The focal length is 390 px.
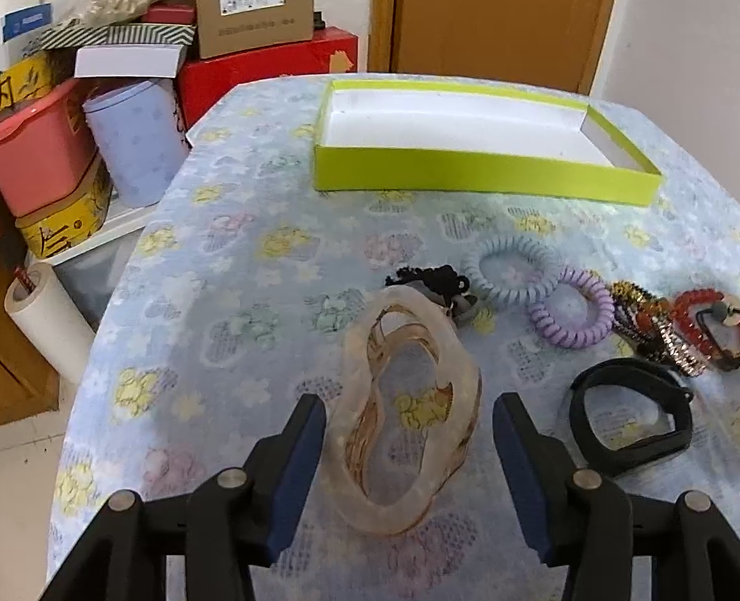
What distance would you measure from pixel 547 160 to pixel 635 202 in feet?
0.338

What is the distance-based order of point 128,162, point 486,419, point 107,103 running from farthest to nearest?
point 128,162, point 107,103, point 486,419

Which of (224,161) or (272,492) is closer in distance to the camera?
(272,492)

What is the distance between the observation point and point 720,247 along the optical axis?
0.792 ft

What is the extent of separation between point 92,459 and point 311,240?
0.550ft

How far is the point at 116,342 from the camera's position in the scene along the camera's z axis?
0.579 ft

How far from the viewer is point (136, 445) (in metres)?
0.141

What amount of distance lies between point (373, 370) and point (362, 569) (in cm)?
7.3

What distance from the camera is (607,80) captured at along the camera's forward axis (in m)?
1.179

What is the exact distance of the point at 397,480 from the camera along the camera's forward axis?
13.8 cm

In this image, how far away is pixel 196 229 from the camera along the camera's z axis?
9.27 inches

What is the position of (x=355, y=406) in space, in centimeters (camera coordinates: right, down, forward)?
(-0.5, 3.5, 12.6)

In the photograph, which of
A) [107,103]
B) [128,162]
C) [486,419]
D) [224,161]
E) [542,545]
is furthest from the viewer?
[128,162]

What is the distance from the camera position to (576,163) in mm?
239

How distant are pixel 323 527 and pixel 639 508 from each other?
10.5cm

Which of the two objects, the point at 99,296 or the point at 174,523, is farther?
the point at 99,296

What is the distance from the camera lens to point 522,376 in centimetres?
16.8

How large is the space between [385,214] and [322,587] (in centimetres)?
20.4

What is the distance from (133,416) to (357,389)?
108 mm

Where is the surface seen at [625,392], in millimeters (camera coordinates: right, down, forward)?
(123, 45, 158)

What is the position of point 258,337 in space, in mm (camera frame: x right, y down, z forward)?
(-53, 17, 181)

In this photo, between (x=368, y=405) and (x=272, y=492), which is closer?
(x=272, y=492)

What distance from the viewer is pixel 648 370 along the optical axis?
5.90 inches
